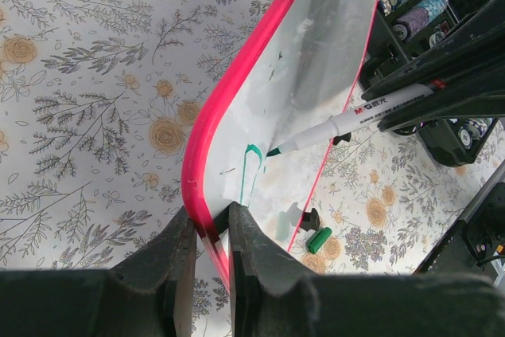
left or right to line up w/ the whiteboard at (x=283, y=87)?
=> right
How far forward until the jaws are level with the whiteboard at (x=283, y=87), in centimetres? No need to be exact. Write numbers in words.
=> six centimetres
Where does the marker sit, left or right, with respect to the gripper?
=> right
Where along the depth axis is the marker, counting from the camera, in centimetres? No need to be exact. Write numbers in words.
=> sixteen centimetres
